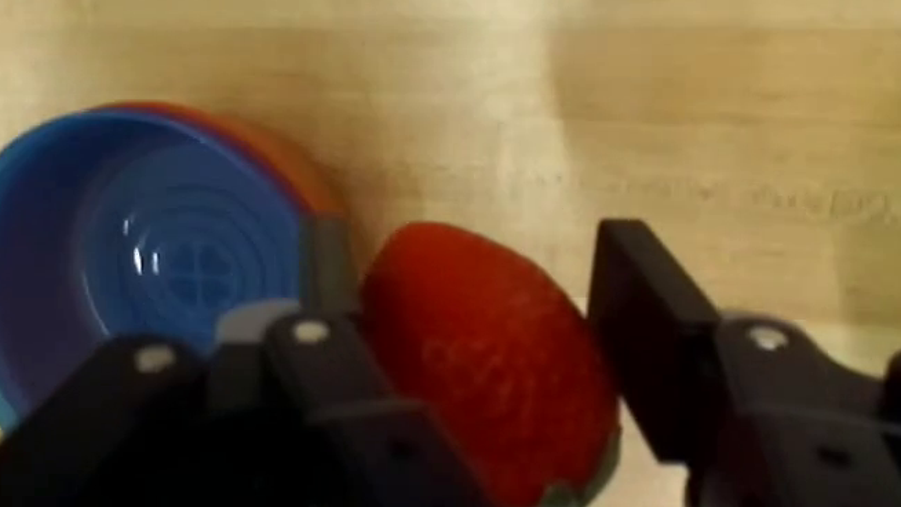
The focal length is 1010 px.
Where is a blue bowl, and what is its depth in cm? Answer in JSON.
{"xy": [130, 229], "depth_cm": 31.7}
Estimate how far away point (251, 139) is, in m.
0.276
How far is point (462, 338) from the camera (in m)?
0.150
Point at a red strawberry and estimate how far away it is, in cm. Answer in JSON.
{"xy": [480, 336], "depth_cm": 15.0}
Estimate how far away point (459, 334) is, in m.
0.151
